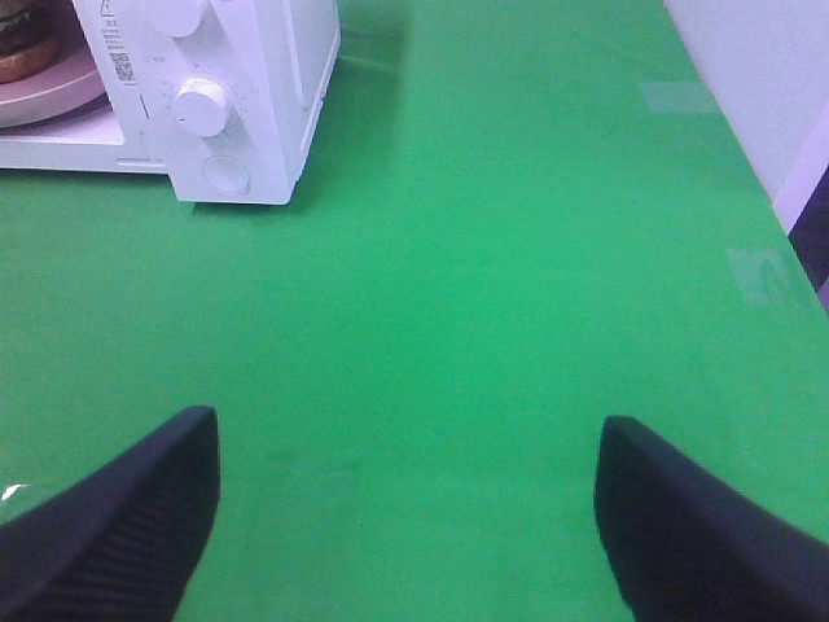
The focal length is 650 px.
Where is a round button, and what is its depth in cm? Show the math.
Position in the image: (202, 106)
Opposite edges: (190, 132), (214, 83)
Apparent size = √((214 - 190)² + (132 - 83)²) = 55 px
True size ≈ 3.9 cm
Depth = focal length × true size / apparent size = 650 × 3.9 / 55 = 46.1 cm
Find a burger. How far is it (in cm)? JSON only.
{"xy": [27, 29], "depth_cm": 57.0}
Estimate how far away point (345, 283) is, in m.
0.486
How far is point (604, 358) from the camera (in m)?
0.441
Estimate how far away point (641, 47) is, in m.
0.727
